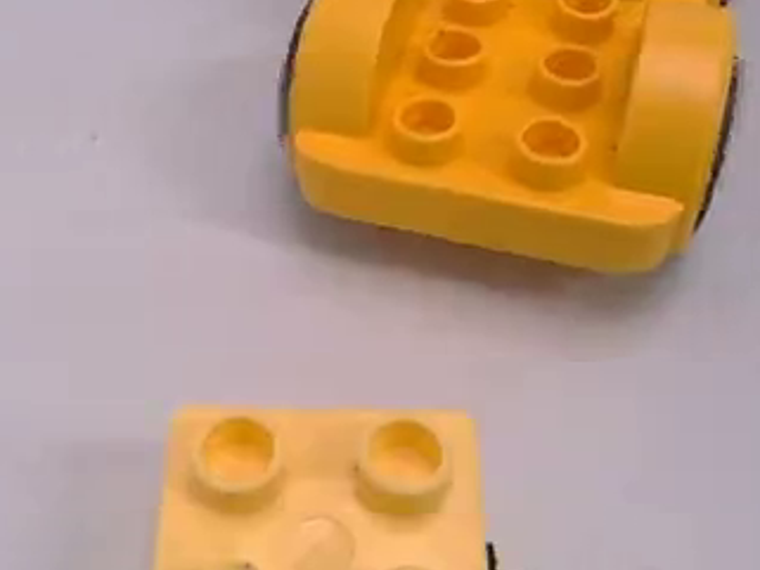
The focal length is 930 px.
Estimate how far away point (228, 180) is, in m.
0.150
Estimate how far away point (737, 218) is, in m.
0.140
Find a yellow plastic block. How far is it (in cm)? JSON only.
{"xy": [472, 107], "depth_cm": 12.7}
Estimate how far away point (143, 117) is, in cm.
16.1
